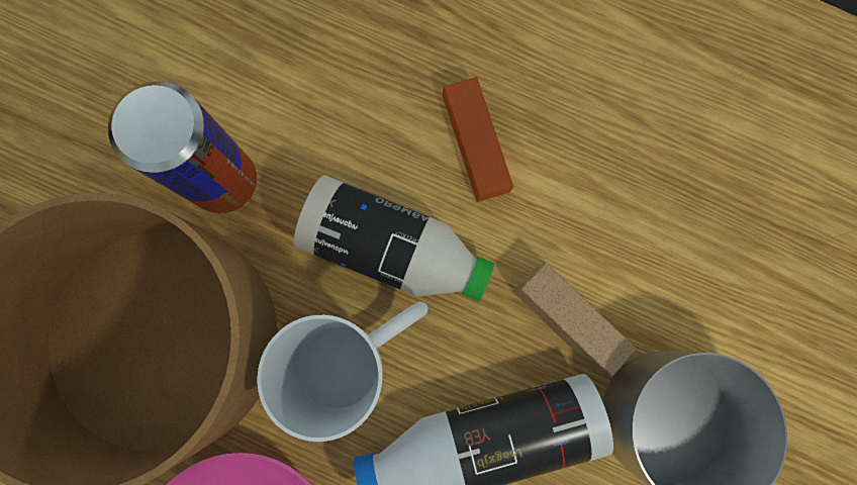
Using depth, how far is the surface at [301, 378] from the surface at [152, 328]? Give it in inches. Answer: 4.5
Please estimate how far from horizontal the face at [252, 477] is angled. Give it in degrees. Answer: 37
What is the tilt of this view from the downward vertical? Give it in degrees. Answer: 8
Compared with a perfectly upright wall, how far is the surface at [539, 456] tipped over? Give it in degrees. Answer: 67
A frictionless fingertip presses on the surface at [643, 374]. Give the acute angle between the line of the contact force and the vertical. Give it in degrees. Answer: 89
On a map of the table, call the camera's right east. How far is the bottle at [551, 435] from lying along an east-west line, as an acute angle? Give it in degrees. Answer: 15
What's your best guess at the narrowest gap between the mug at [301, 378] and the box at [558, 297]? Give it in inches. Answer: 2.7
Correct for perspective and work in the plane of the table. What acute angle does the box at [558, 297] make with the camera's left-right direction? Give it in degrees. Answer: 44
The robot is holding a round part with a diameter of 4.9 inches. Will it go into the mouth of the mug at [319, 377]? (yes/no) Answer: No.
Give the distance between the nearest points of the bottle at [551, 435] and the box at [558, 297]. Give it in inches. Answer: 0.4
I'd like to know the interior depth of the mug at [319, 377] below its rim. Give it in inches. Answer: 3.8
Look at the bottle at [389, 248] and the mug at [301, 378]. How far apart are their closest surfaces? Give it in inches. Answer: 0.3
